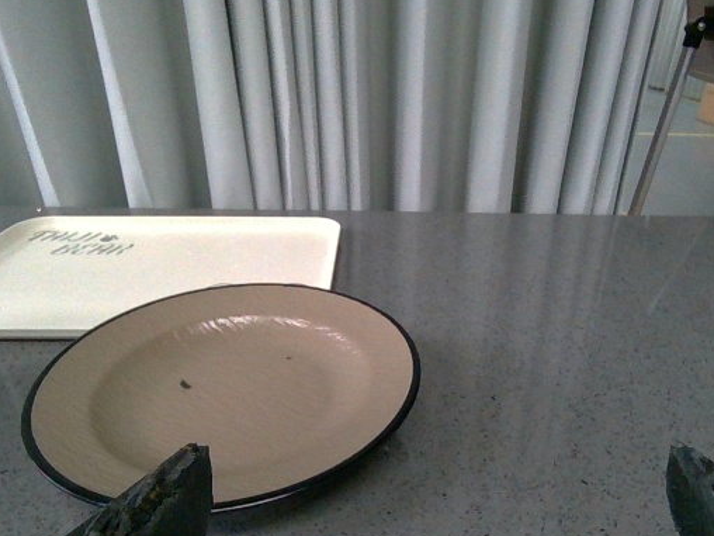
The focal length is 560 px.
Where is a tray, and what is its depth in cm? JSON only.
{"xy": [54, 276], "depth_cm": 55.2}
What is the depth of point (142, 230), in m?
0.657
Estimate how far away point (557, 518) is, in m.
0.297
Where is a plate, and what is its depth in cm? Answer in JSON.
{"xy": [286, 377], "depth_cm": 37.1}
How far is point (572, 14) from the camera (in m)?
0.625
